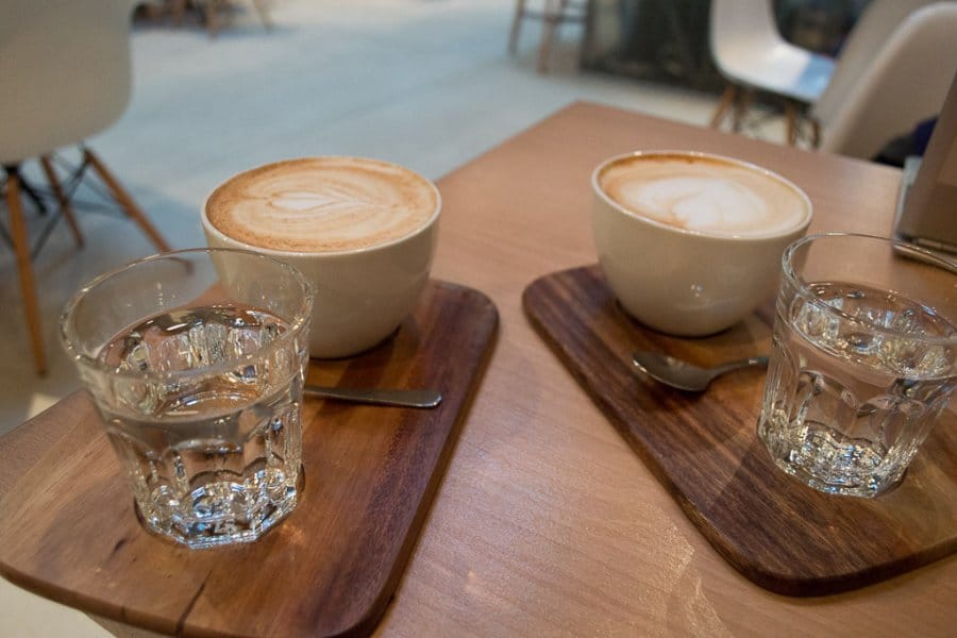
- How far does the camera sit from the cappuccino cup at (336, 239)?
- about 392 mm
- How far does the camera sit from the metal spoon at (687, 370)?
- about 419 mm
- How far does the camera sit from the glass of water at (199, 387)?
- about 344 mm
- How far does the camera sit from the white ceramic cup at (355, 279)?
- about 384 mm
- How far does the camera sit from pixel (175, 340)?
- about 379 mm
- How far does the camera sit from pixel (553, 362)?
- about 436 mm
